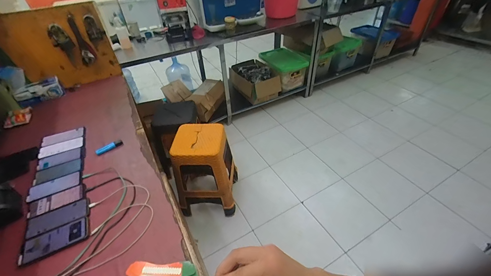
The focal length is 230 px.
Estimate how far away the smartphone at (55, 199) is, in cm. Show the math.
Edge pixels: (28, 212), (84, 190)
Real span across the view: about 20.2 cm
Span in pixels = sqrt((84 - 28)^2 + (212 - 190)^2) = 60 px
Distance = focal length * real span / span in pixels = 230 * 20.2 / 60 = 77.4 cm
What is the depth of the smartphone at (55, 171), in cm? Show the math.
Edge pixels: (34, 179), (82, 163)
Real span across the view: about 19.6 cm
Span in pixels = sqrt((82 - 34)^2 + (179 - 163)^2) = 51 px
Distance = focal length * real span / span in pixels = 230 * 19.6 / 51 = 88.4 cm
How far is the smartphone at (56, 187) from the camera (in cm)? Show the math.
Edge pixels: (27, 196), (80, 177)
Real span across the view: about 20.1 cm
Span in pixels = sqrt((80 - 27)^2 + (196 - 177)^2) = 56 px
Distance = focal length * real span / span in pixels = 230 * 20.1 / 56 = 82.6 cm
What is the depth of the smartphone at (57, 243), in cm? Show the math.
Edge pixels: (19, 256), (88, 228)
Real span across the view: about 21.4 cm
Span in pixels = sqrt((88 - 19)^2 + (256 - 228)^2) = 74 px
Distance = focal length * real span / span in pixels = 230 * 21.4 / 74 = 66.5 cm
